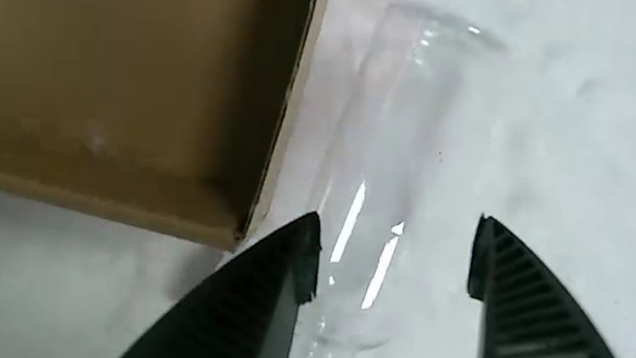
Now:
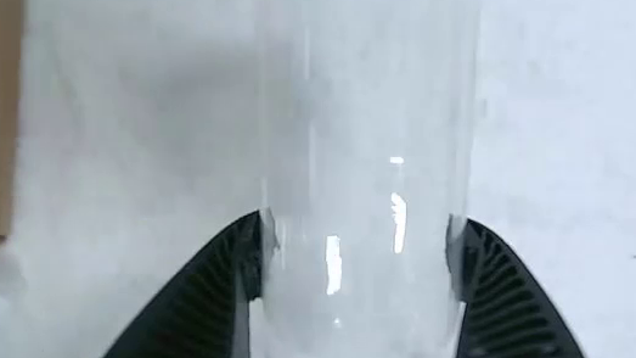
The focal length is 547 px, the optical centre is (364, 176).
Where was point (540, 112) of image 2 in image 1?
out of view
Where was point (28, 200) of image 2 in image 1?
[303, 167]
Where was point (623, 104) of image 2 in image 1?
out of view
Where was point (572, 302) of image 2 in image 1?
out of view
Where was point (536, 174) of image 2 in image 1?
out of view
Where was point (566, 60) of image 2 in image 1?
out of view
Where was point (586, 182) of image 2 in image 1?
out of view
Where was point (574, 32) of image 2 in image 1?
out of view
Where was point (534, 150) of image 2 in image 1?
out of view
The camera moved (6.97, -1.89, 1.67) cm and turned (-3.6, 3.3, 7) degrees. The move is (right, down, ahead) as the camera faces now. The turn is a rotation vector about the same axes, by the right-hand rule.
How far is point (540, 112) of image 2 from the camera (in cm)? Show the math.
Match in image 1: out of view, so can't triangulate
Depth ≈ 17.6 cm
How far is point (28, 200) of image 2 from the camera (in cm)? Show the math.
Match in image 1: (303, 167)
Lens distortion: small
Without the rotation = (303, 167) rotated by (3.6, -3.3, -7) degrees = (268, 142)
Parallax in x = 268 - 28 = 240 px
Pixels from centre = 268 - 364 = -96 px
Depth = (focal length * move right - pixels from centre * move ahead) / parallax = (547 * 6.97 - (-96) * 1.67) / 240 = (3812.59 - (-160.32)) / 240 = 3972.91 / 240 = 16.6 cm
